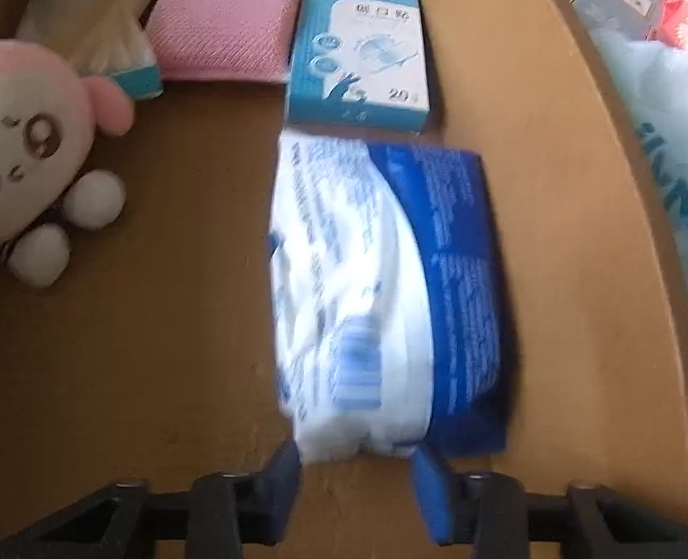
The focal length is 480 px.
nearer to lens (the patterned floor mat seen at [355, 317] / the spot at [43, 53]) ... not in frame
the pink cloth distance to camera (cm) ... 22.0
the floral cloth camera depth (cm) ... not in frame
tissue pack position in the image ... [96, 36]
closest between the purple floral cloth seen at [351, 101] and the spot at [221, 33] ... not in this picture
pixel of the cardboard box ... [564, 172]
